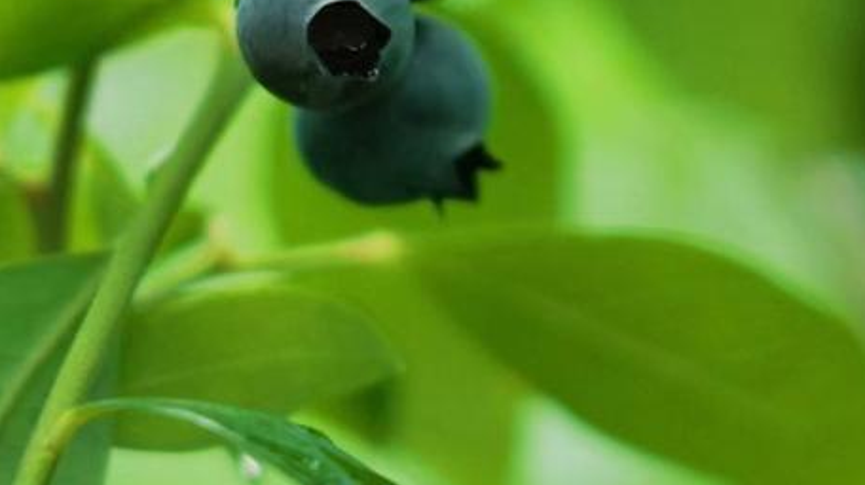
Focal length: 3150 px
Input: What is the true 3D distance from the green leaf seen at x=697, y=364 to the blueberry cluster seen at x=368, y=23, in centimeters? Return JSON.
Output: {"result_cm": 5}
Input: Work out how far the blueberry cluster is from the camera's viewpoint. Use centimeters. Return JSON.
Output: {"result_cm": 19}
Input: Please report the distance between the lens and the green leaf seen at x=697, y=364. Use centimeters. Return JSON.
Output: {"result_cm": 23}
